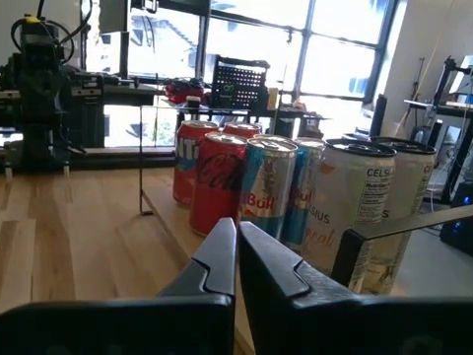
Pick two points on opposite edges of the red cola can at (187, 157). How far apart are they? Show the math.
Real size ≈ 12.3 cm
Endpoints: (173, 197), (201, 121)
Apparent size = sqrt((201 - 173)^2 + (197 - 121)^2) = 81 px
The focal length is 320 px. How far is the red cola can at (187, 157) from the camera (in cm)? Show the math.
Depth = focal length * real size / apparent size = 320 * 12.3 / 81 = 48.6 cm
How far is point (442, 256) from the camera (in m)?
2.30
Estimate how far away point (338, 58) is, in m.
4.67
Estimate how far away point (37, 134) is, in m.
0.66
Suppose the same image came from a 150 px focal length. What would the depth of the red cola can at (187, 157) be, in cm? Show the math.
Depth = focal length * real size / apparent size = 150 * 12.3 / 81 = 22.8 cm
